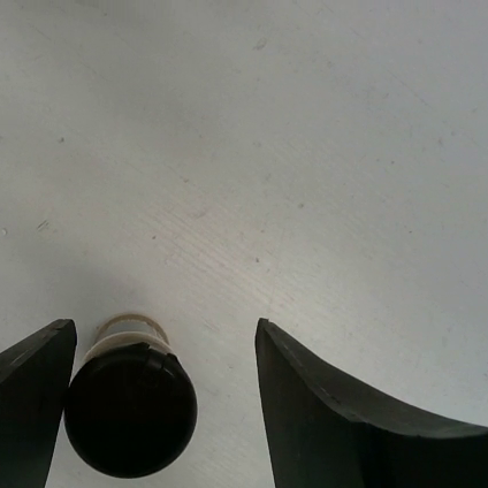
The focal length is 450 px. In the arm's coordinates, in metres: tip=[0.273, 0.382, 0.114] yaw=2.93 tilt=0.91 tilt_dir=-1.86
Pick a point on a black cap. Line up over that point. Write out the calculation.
Black cap: pixel (130, 402)
Where the gripper would land: (155, 317)
Gap right in the picture ~ -0.010 m
Gap up in the picture ~ -0.019 m
Picture right, in the arm's axes = (cos(yaw), sin(yaw)) = (cos(2.93), sin(2.93)) = (-0.978, 0.210)
Picture up, in the arm's axes = (-sin(yaw), cos(yaw)) = (-0.210, -0.978)
Move = gap right * picture right + gap up * picture up = -0.010 * (-0.978, 0.210) + (-0.019) * (-0.210, -0.978) = (0.014, 0.016) m
Goal = tip + move = (0.273, 0.382) + (0.014, 0.016) = (0.287, 0.398) m
Length of the move = sqrt(0.014**2 + 0.016**2) = 0.021 m
Lined up already (within 0.02 m)? 0.021 >= 0.02, so no
